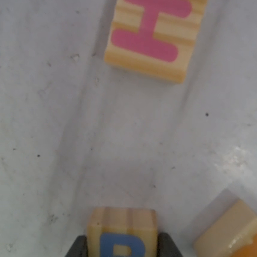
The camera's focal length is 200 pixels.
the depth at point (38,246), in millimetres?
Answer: Somewhere near 102 millimetres.
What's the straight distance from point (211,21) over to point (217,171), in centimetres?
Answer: The distance is about 5.8 centimetres.
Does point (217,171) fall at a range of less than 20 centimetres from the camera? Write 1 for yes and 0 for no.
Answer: 1
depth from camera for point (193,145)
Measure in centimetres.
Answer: I'd say 8.9 centimetres.
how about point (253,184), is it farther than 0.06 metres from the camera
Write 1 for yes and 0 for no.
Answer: 1
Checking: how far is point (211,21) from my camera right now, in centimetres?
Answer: That's 8.2 centimetres.
